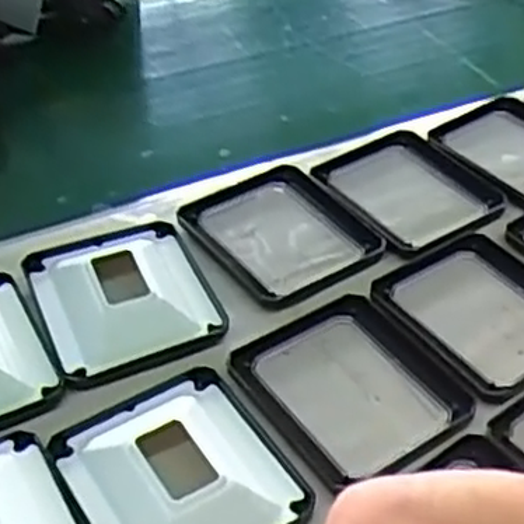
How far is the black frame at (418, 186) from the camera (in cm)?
45.2
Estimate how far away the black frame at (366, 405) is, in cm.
35.6
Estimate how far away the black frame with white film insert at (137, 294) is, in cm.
38.5
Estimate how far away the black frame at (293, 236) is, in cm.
42.2
